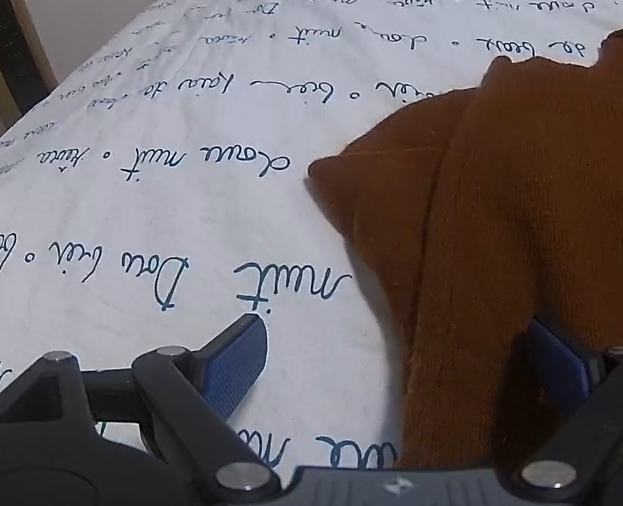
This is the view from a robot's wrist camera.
camera-to-point (25, 495) distance: 58 millimeters
d(point (132, 25), point (191, 203)): 394 millimeters
more distant of point (191, 203) / point (364, 98): point (364, 98)
point (0, 257) z distance from camera: 233 millimeters
nearer the camera, point (340, 133) or point (310, 11): point (340, 133)
depth reading for point (132, 25): 522 millimeters
point (0, 257) to point (340, 133) dist: 190 millimeters
